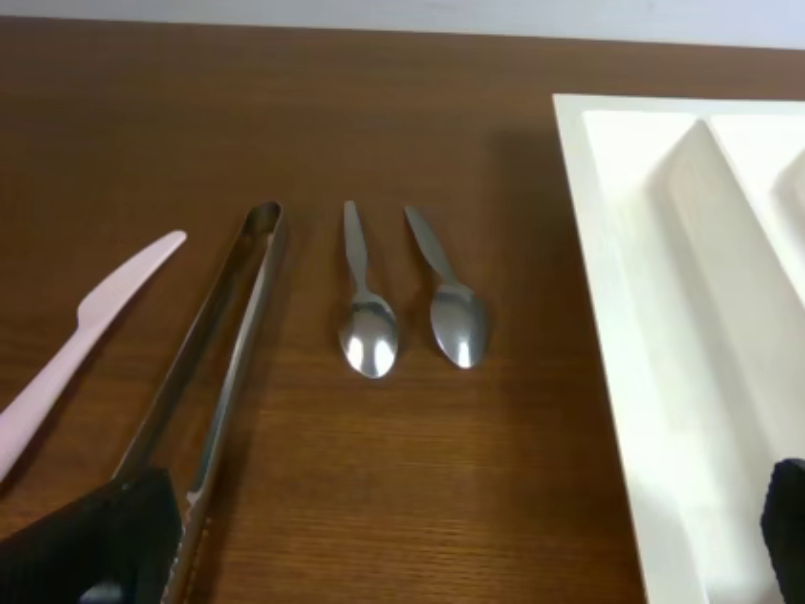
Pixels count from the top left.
The TCP must translate sideways to align with the pink plastic knife, by 188 mm left.
The picture puts the pink plastic knife at a depth of 275 mm.
